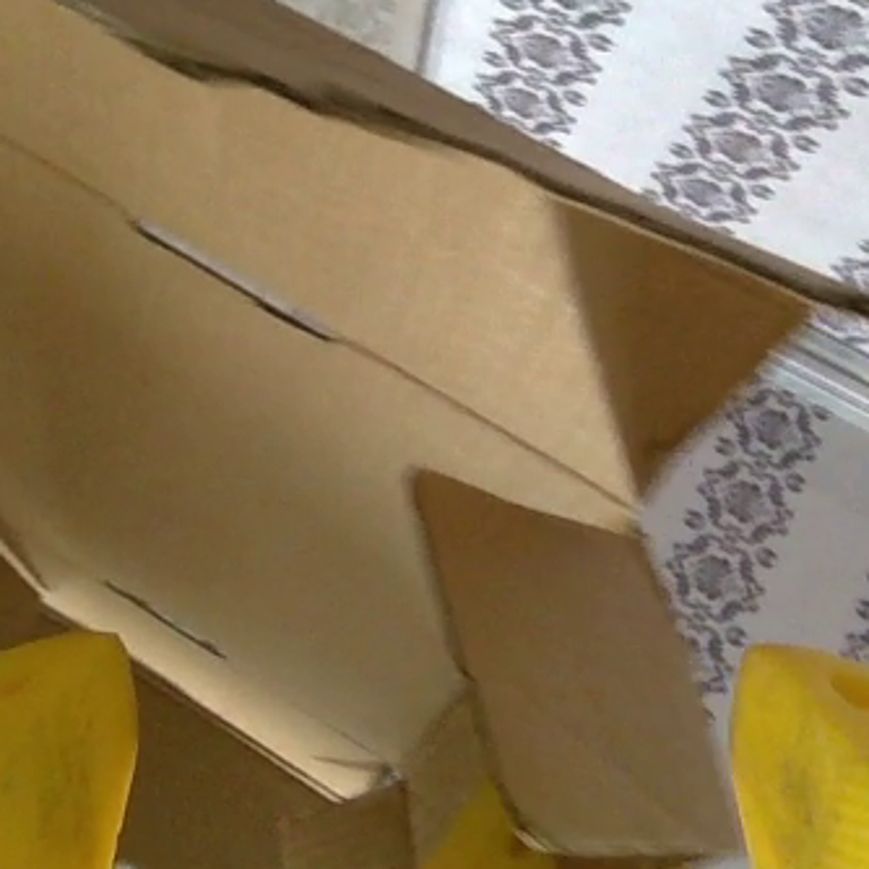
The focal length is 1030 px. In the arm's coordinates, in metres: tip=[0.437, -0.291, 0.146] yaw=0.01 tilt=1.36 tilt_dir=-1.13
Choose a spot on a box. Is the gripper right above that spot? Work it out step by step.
Box: at (58, 292)
Where the gripper would land: left of the image
Offset right in the image ~ 0.005 m
Offset up in the image ~ -0.097 m
Image right, in the arm's axes = (cos(yaw), sin(yaw)) = (cos(0.01), sin(0.01)) = (1.000, 0.010)
Image up, in the arm's axes = (-sin(yaw), cos(yaw)) = (-0.010, 1.000)
Move = offset right * image right + offset up * image up = 0.005 * (1.000, 0.010) + (-0.097) * (-0.010, 1.000) = (0.006, -0.097) m
Goal = tip + move = (0.437, -0.291) + (0.006, -0.097) = (0.443, -0.388) m
Distance to move = sqrt(0.006**2 + (-0.097)**2) = 0.097 m
Lined up (within 0.02 m)? 0.097 >= 0.02, so no
